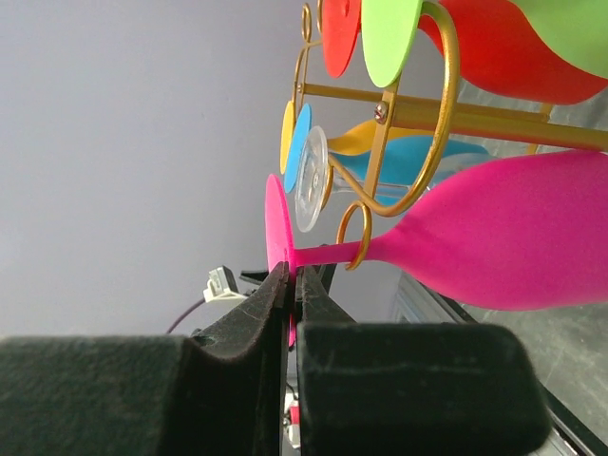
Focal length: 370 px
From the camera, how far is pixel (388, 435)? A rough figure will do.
1 in.
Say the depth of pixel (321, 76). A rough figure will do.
It's 26 in away.
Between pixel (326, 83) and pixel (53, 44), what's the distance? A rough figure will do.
Roughly 18 in in a straight line.
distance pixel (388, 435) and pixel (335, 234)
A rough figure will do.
Best guess: 30 in.
